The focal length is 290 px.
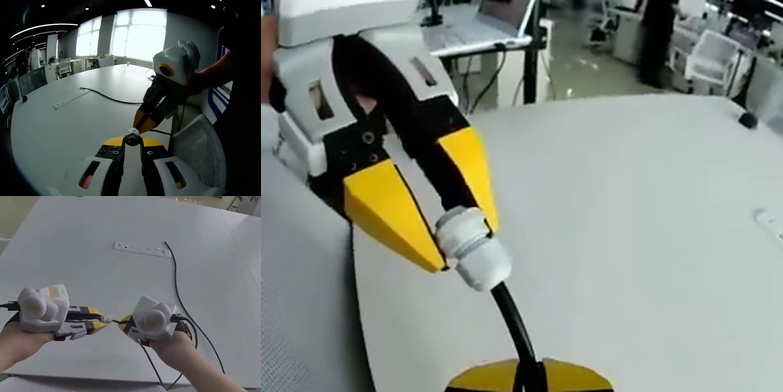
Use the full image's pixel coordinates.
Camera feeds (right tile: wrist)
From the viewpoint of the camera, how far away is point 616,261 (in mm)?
310

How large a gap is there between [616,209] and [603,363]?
20.8 centimetres

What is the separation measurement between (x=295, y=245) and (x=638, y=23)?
4039 mm

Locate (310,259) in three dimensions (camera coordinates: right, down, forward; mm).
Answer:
(-234, 64, 257)

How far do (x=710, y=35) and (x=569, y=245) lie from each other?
2.613m

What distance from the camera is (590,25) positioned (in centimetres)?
380.4

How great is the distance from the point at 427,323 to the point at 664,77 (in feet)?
11.411

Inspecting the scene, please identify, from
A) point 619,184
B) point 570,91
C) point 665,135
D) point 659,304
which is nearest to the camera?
point 659,304

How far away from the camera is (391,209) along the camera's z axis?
96 millimetres

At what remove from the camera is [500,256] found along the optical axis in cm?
10.4

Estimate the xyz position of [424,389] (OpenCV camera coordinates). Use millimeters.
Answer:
(-84, 163, 198)

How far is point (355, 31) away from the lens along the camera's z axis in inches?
4.50

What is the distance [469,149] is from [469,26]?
624 millimetres

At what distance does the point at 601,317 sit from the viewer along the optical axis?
258mm

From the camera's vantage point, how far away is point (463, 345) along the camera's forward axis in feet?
0.767

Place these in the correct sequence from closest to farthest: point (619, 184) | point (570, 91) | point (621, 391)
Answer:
point (621, 391) → point (619, 184) → point (570, 91)

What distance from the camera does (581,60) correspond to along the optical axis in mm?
3554

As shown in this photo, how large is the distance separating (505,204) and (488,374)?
29.3 centimetres

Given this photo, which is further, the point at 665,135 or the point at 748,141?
the point at 748,141

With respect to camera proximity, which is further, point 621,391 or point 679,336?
point 679,336

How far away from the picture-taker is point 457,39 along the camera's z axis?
1.663 ft

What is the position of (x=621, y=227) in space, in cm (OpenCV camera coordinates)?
(12.4, 3.8, 35.0)

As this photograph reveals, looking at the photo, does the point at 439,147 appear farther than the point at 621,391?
No
